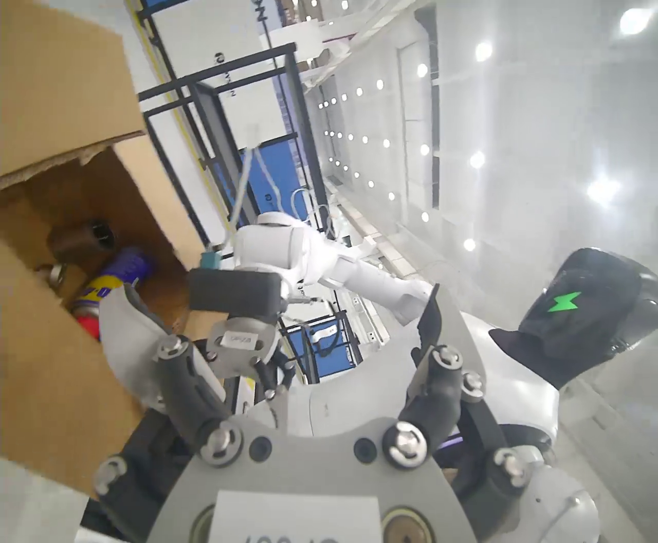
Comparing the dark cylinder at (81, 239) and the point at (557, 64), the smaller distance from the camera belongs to the dark cylinder at (81, 239).
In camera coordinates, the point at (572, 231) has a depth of 3.58 m.
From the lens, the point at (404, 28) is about 4.12 m away.
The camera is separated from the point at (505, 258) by 4.62 m.
